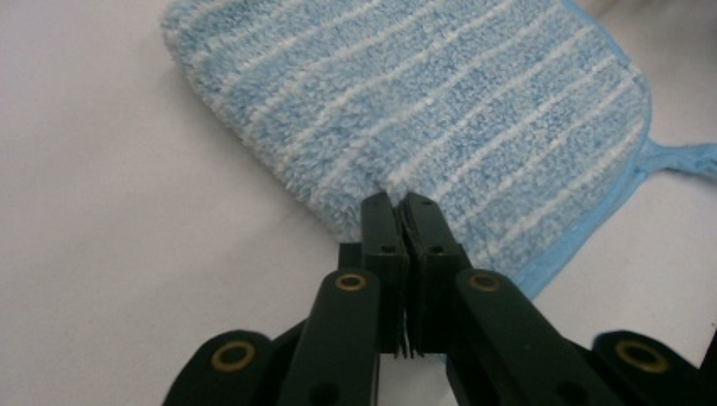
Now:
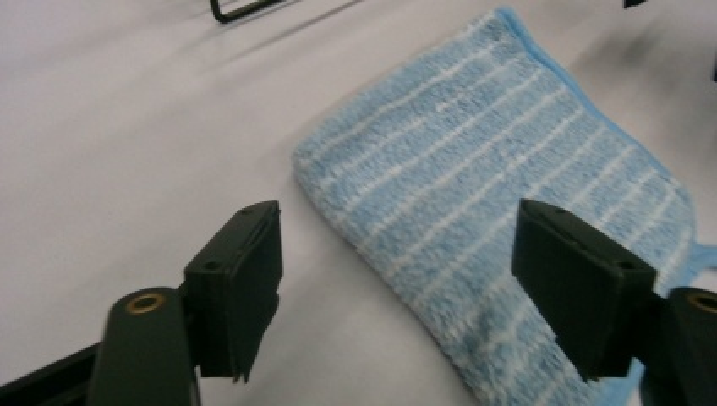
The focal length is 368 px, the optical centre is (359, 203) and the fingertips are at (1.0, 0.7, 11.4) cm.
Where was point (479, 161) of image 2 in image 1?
[396, 37]
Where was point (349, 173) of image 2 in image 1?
[228, 47]
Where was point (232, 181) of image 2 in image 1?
[100, 67]
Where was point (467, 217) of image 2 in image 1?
[373, 92]
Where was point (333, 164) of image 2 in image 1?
[209, 36]
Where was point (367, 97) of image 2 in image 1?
out of view
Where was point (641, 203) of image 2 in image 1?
[589, 92]
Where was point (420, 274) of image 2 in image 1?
[312, 166]
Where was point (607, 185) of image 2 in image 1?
[552, 70]
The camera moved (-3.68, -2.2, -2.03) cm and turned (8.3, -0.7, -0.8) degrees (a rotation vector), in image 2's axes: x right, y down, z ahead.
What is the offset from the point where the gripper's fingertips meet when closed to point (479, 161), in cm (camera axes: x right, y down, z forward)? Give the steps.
Same point in image 1: (396, 37)
Lens distortion: small
With the camera's turn undone = (396, 37) rotated by (-8.3, 0.7, 0.8) degrees = (400, 98)
Parallax in x = 400 - 479 = -79 px
Pixels from centre = 400 - 359 = 41 px
Depth = (focal length * move right - pixels from centre * move ahead) / parallax = (368 * (-3.68) - 41 * (-2.03)) / (-79) = (-1354.24 - (-83.23)) / (-79) = -1271.01 / (-79) = 16.1 cm
Right of the camera = (x - centre x) * depth / focal length = (479 - 359) * 16.1 / 368 = 5.3 cm
Down from the camera = (y - centre y) * depth / focal length = (161 - 203) * 16.1 / 368 = -1.8 cm
Offset = (right, down, depth) - fingertips = (5.3, -1.8, 16.1) - (1.0, 0.7, 11.4) = (4.3, -2.5, 4.7) cm
Would closing now pinch that exact spot? no
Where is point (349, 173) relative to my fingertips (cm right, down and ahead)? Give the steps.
Same point in image 1: (228, 47)
Lens distortion: small
With the camera's turn undone = (228, 47) rotated by (-8.3, 0.7, 0.8) degrees = (241, 105)
Parallax in x = 241 - 349 = -108 px
Pixels from centre = 241 - 359 = -118 px
Depth = (focal length * move right - pixels from centre * move ahead) / parallax = (368 * (-3.68) - (-118) * (-2.03)) / (-108) = (-1354.24 - 239.54) / (-108) = -1593.78 / (-108) = 14.8 cm
Right of the camera = (x - centre x) * depth / focal length = (349 - 359) * 14.8 / 368 = -0.4 cm
Down from the camera = (y - centre y) * depth / focal length = (173 - 203) * 14.8 / 368 = -1.2 cm
Offset = (right, down, depth) - fingertips = (-0.4, -1.2, 14.8) - (1.0, 0.7, 11.4) = (-1.4, -1.9, 3.4) cm
Would closing now pinch that exact spot? no
